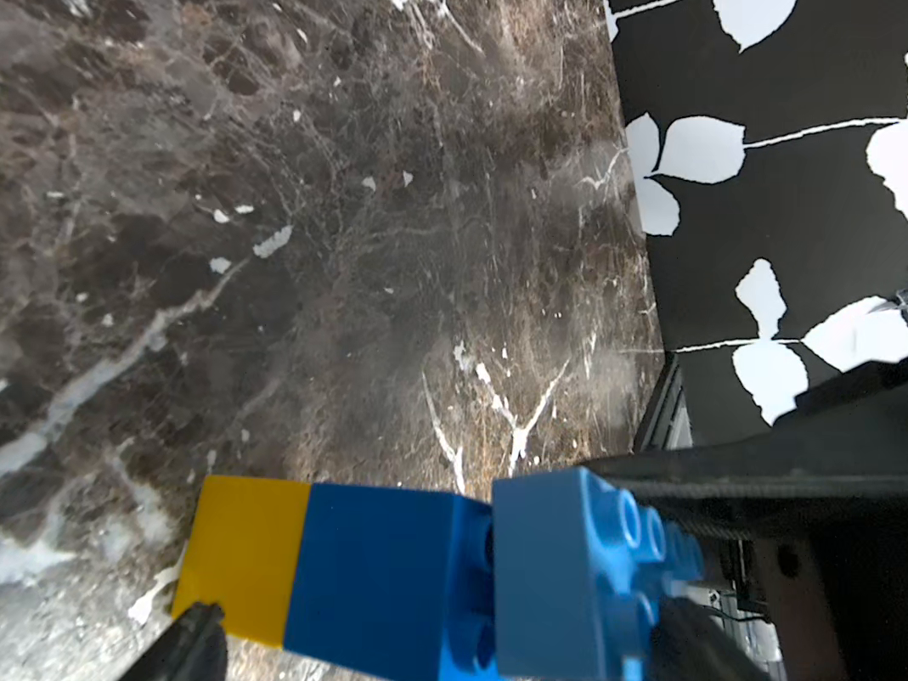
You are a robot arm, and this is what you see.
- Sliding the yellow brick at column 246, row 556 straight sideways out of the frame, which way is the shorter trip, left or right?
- left
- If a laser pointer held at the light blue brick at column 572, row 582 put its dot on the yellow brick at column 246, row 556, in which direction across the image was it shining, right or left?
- left
